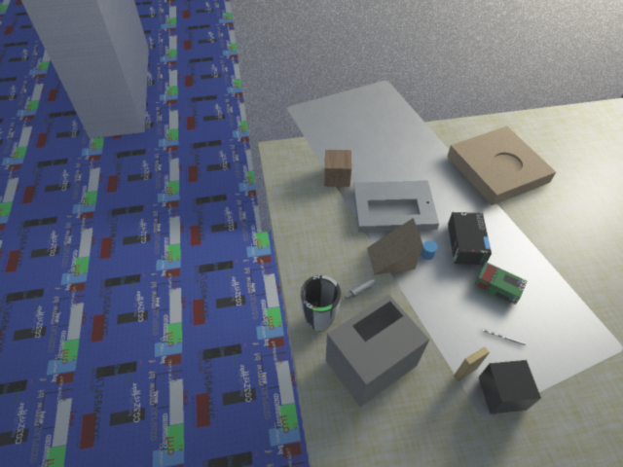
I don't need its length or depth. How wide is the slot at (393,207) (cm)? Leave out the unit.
3.2
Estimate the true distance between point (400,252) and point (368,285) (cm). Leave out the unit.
6.4
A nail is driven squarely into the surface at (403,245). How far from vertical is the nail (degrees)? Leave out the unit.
45
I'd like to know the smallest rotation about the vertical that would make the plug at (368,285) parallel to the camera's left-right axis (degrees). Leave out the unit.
33
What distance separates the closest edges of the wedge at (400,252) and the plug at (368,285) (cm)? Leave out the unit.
1.2
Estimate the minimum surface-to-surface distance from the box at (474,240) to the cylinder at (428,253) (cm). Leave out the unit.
2.7
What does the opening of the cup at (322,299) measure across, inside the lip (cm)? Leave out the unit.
4.1
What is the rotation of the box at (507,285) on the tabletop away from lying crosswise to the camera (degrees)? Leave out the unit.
32
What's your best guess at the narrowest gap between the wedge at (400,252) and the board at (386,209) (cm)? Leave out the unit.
2.3
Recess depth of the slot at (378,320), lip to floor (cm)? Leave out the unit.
3.1
